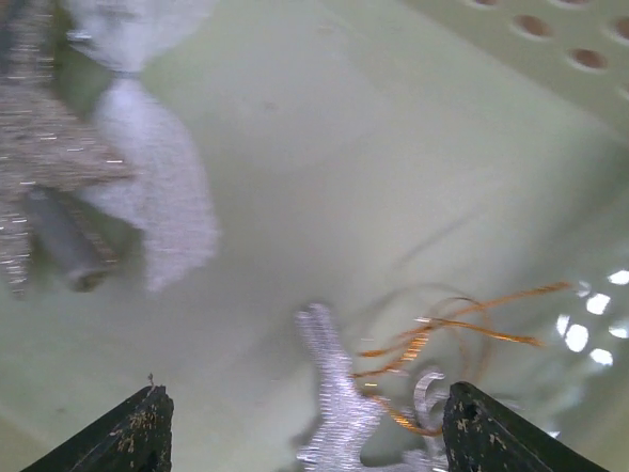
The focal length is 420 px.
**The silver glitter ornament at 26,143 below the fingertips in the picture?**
No.

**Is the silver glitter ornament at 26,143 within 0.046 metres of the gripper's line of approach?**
no

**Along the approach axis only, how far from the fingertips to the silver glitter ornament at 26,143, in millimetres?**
Close to 54 millimetres.

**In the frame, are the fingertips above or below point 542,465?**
The fingertips appear above point 542,465 in the frame.

